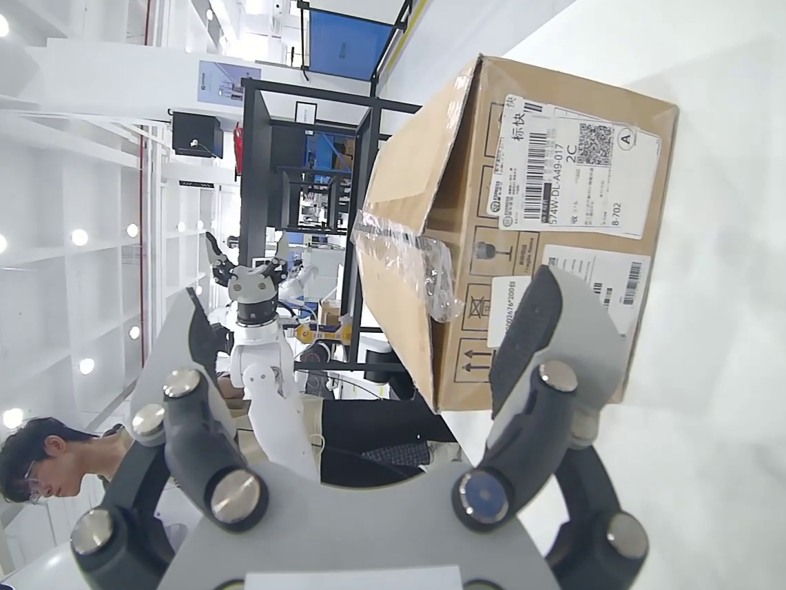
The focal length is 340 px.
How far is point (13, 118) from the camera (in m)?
3.25
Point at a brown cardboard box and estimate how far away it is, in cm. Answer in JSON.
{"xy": [430, 182], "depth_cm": 22.9}
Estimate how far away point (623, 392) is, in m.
0.26
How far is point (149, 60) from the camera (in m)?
3.36
